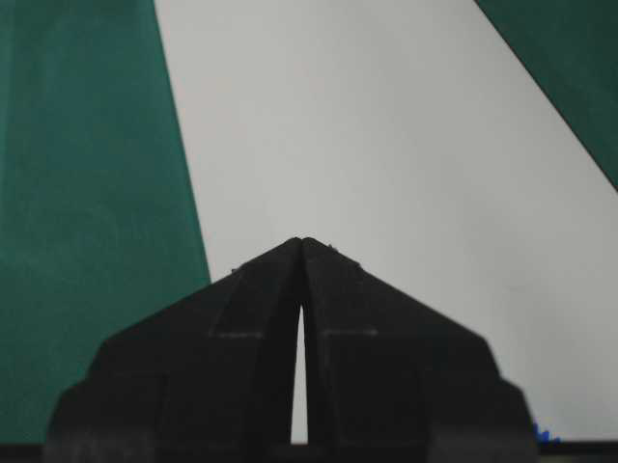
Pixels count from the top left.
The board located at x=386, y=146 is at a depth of 367 mm.
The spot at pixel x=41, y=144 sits 420 mm from the camera.
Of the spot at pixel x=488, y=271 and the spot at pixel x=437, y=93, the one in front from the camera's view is the spot at pixel x=488, y=271.
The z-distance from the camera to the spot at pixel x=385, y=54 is 411 mm.
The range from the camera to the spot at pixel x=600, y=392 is 267 mm.
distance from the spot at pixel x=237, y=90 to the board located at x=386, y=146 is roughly 117 mm
